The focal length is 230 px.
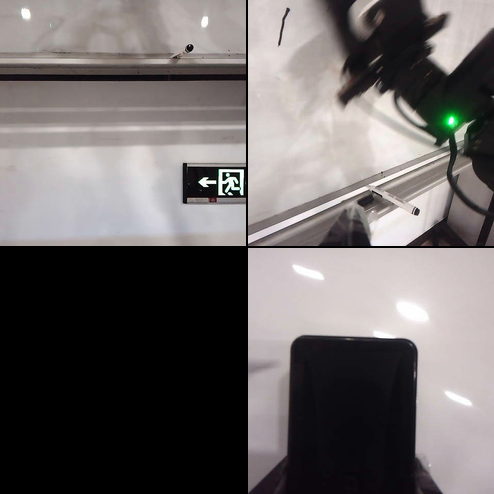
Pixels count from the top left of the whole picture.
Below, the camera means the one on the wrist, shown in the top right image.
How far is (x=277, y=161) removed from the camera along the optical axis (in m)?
0.362

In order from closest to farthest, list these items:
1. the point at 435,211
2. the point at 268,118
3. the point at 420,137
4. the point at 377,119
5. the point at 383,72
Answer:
the point at 383,72 → the point at 268,118 → the point at 377,119 → the point at 420,137 → the point at 435,211

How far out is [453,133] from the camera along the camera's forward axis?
10.01 inches

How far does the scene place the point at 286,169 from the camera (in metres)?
0.377

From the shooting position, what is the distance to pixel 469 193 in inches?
52.85

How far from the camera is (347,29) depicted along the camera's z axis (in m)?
0.308

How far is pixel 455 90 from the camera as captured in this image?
0.770ft

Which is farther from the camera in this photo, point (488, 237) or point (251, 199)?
point (488, 237)

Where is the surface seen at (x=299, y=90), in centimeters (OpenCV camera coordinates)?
(-10.5, -4.8, 34.1)

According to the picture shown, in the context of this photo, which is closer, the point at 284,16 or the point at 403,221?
the point at 284,16

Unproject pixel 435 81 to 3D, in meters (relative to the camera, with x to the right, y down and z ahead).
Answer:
(0.068, -0.044, 0.246)

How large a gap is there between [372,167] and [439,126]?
11.21 inches

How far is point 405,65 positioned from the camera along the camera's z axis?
0.843ft

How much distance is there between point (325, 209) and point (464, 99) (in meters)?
0.343

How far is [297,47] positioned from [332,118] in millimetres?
128

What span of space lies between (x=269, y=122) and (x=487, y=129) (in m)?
0.278

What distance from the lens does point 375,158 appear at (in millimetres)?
508
